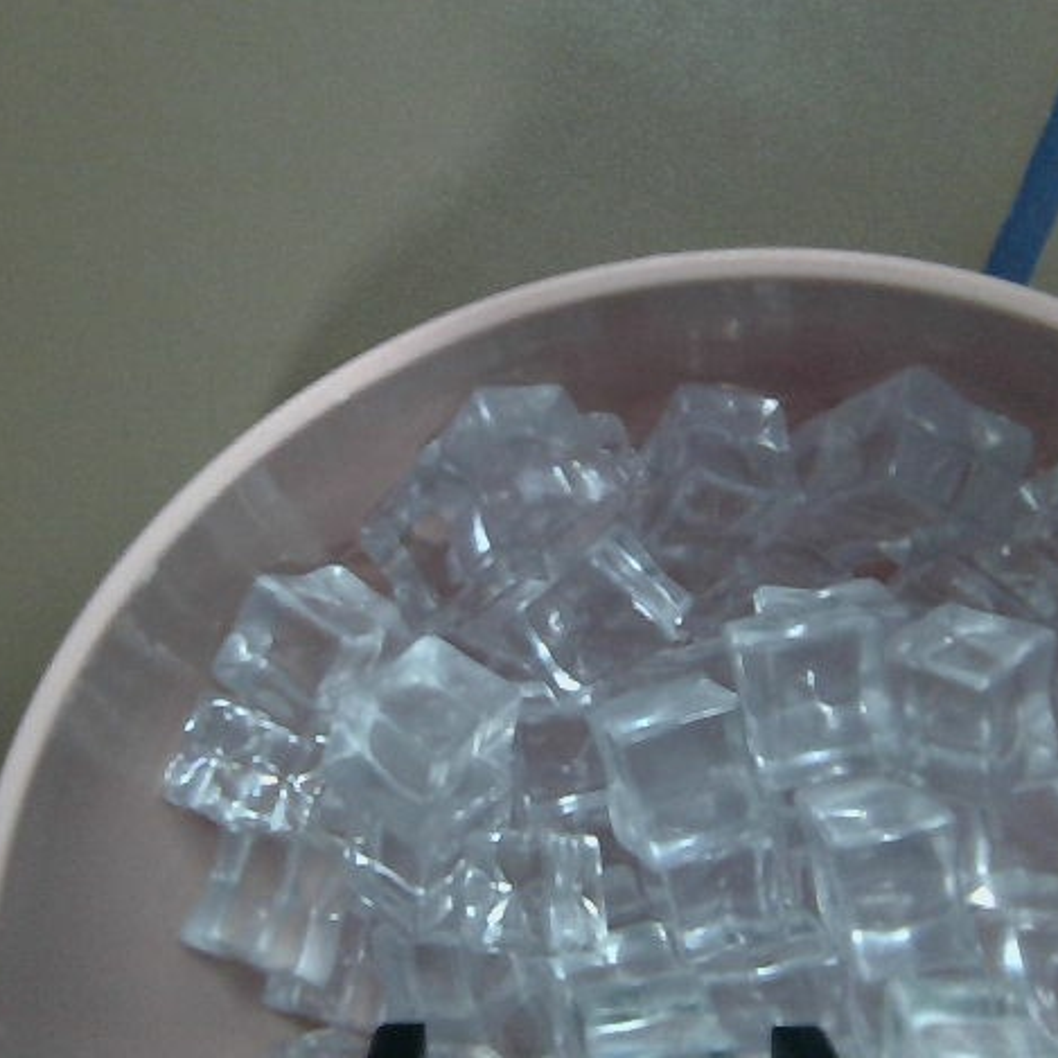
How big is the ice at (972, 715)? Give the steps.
Real span: about 3.0 cm
Endpoints: (970, 609), (974, 799)
Apparent span = sqrt((974 - 970)^2 + (799 - 609)^2) = 190 px
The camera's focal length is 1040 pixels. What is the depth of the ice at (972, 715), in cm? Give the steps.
Distance from the camera = focal length * real span / apparent span = 1040 * 3.0 / 190 = 16.4 cm
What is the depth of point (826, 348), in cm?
15.0
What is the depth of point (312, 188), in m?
0.217
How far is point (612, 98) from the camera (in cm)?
21.5
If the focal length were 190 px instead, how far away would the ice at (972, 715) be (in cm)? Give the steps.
Distance from the camera = focal length * real span / apparent span = 190 * 3.0 / 190 = 3.0 cm
